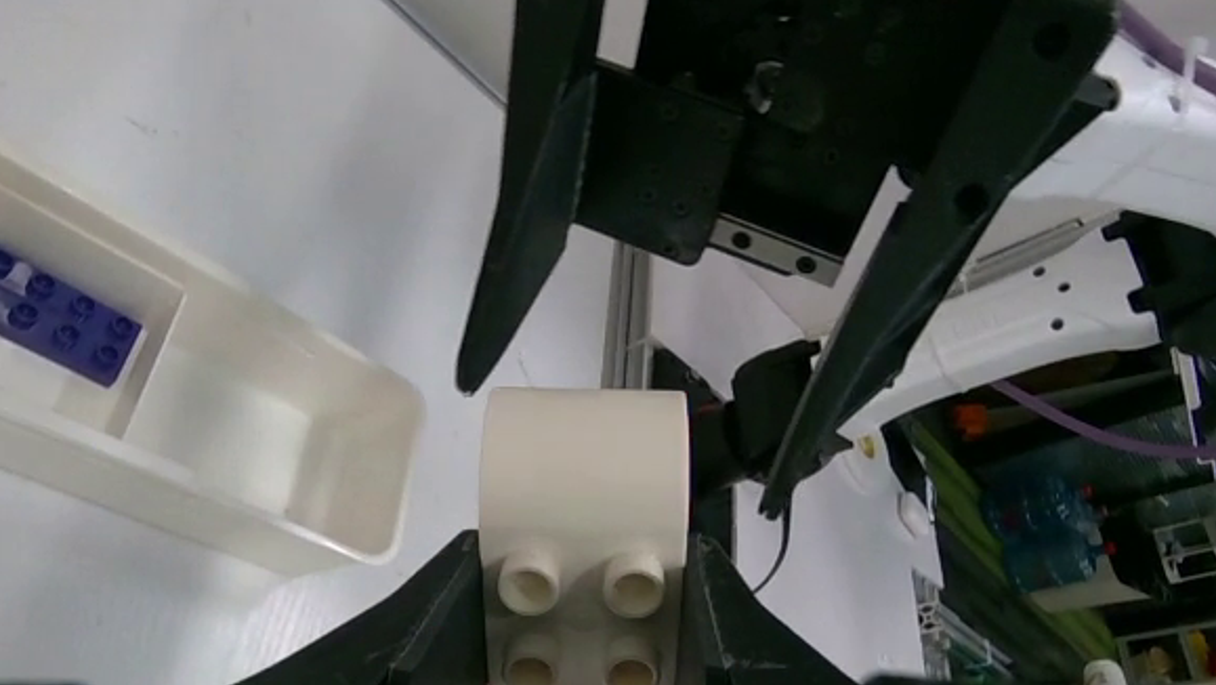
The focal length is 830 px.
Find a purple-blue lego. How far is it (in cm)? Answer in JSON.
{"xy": [5, 295], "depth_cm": 32.4}
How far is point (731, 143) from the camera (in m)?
0.217
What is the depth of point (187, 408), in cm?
37.6
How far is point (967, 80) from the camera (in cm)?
18.1
